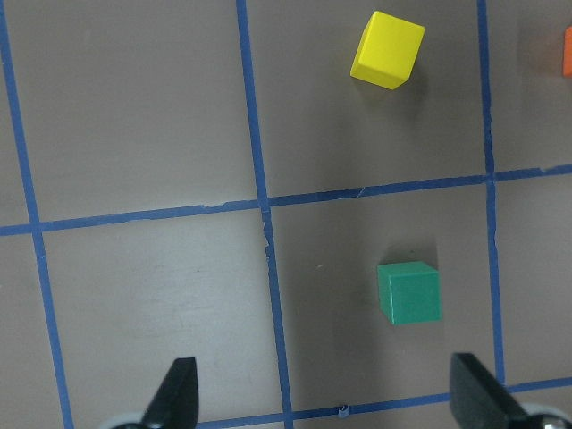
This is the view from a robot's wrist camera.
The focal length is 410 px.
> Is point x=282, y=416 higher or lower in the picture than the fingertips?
lower
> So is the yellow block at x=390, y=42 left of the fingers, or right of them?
right
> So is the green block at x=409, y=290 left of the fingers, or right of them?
right
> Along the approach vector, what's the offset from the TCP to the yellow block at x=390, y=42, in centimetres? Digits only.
23.8
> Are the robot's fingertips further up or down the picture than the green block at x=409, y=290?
down
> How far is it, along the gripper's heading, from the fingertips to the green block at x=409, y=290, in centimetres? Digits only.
23.4
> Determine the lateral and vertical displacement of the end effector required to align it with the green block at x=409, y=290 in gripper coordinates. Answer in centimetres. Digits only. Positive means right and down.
10.2, 4.1
